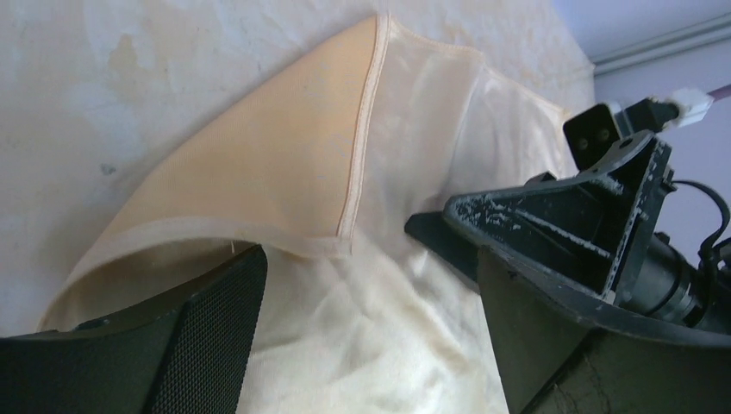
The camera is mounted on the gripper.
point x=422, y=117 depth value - 250 millimetres
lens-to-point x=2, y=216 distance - 101 millimetres
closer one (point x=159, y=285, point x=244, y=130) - Point x=159, y=285
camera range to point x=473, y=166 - 296 millimetres
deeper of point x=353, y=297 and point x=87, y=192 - Point x=353, y=297
